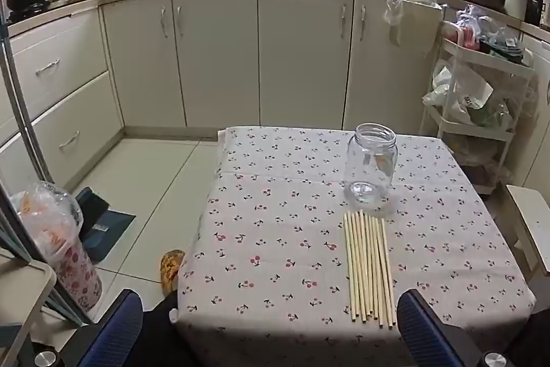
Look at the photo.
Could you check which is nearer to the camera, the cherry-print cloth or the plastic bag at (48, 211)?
Looks like the cherry-print cloth.

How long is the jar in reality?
140 millimeters, roughly.

